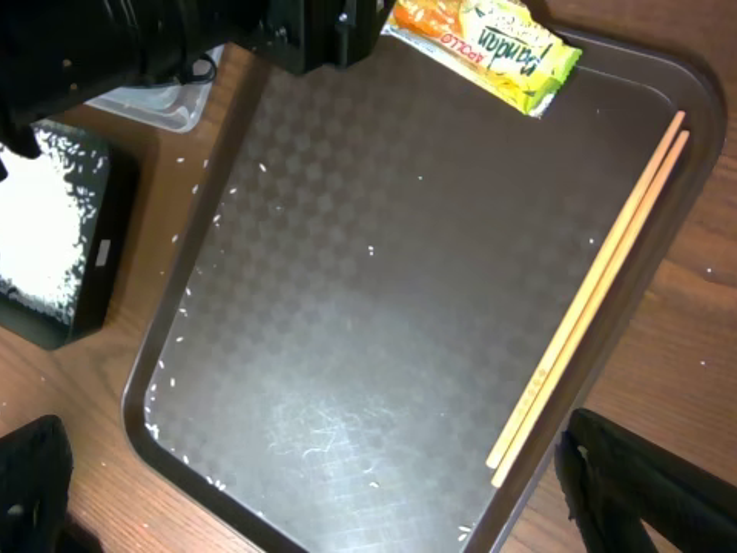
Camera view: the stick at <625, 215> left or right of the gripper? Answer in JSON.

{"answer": "right"}

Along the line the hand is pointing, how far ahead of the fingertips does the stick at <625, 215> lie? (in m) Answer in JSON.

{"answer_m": 0.21}

